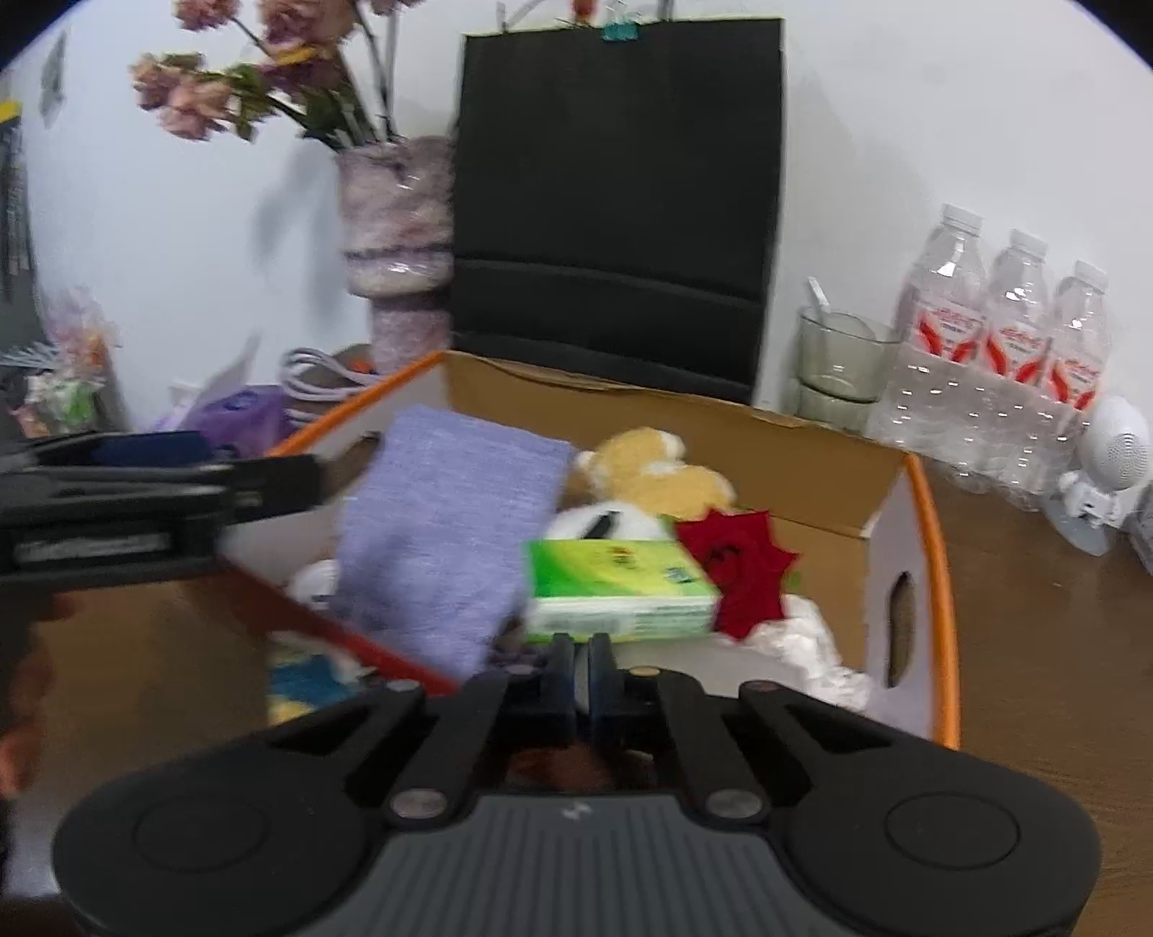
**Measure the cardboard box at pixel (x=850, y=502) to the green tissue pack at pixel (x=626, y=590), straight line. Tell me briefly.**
0.202 m

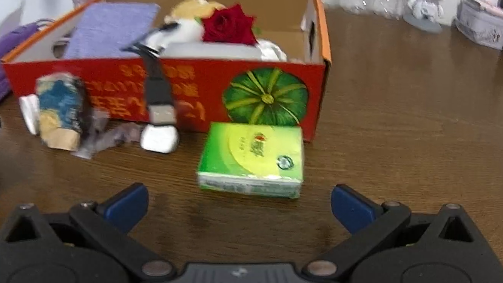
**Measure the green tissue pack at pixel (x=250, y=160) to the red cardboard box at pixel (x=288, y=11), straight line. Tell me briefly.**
0.264 m

